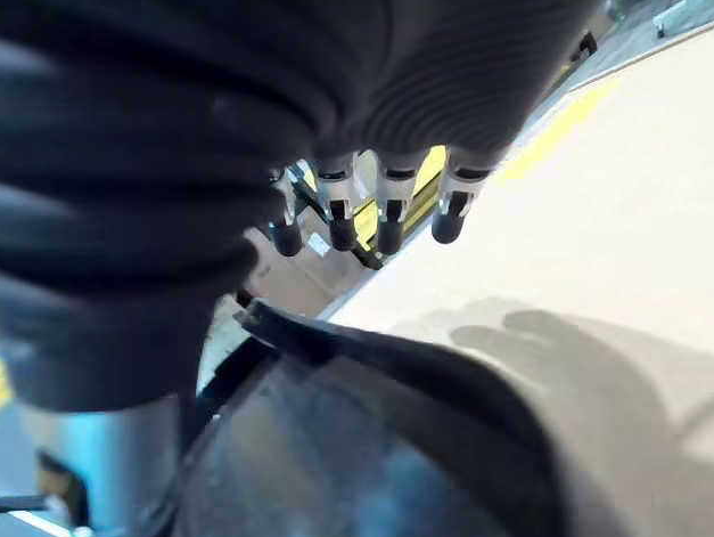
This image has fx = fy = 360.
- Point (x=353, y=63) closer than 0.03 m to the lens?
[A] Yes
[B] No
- B
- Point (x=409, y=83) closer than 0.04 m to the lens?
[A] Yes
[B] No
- B
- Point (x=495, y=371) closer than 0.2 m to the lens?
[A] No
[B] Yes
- B
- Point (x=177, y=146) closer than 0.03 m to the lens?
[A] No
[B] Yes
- A
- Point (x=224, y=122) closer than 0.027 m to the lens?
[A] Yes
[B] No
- B
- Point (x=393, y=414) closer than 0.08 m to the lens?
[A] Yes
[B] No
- B
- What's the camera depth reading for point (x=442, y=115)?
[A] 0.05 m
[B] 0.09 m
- B
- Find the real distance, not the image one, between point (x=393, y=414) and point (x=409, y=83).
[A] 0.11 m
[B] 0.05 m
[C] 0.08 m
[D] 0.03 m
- A
